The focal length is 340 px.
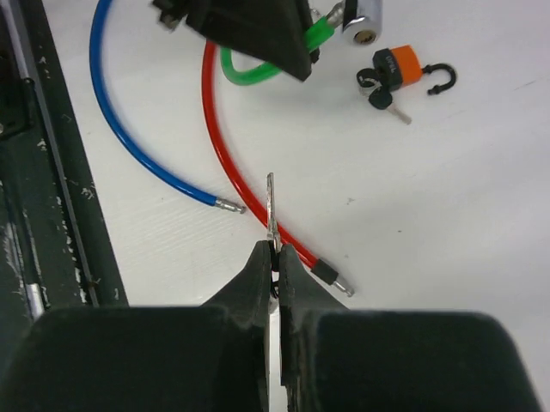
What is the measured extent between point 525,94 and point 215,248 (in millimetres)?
386

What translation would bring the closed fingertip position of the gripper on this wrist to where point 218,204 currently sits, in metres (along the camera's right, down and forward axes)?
(-0.064, -0.024, 0.218)

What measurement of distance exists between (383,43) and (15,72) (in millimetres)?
459

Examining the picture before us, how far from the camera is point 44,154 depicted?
1.325 feet

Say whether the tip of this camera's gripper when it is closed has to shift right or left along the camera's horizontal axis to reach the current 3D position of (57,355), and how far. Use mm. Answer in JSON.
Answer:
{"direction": "left", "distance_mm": 20}

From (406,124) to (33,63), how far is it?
479 millimetres

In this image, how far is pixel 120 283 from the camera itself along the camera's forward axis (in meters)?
0.381

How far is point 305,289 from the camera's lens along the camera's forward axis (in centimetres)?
9.2

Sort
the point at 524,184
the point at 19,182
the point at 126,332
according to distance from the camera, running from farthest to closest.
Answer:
the point at 19,182 > the point at 524,184 > the point at 126,332

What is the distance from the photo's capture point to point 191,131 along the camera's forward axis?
39.5cm

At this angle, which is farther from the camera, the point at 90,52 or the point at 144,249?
the point at 90,52

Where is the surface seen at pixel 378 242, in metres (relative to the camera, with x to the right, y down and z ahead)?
(0.106, 0.034, 0.355)

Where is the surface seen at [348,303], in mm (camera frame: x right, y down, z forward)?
(72, 96, 345)

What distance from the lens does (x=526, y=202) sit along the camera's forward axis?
0.351 metres

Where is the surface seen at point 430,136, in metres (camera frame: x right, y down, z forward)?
(0.170, -0.082, 0.372)

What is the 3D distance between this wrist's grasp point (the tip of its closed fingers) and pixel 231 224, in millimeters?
227

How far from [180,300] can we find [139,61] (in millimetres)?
299

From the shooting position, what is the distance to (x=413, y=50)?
0.393 metres

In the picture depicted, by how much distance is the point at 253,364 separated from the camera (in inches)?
2.18

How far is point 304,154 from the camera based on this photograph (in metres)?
0.379

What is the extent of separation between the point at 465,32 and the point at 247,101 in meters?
0.271

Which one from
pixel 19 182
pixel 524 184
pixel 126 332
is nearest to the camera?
pixel 126 332

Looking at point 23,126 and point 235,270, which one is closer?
point 235,270

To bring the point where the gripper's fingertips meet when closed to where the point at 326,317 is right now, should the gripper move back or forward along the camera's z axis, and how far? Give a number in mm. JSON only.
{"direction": "back", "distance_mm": 115}

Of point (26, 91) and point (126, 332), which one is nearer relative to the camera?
point (126, 332)

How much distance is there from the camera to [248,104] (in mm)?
396

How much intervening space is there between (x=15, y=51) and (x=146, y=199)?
0.903 ft
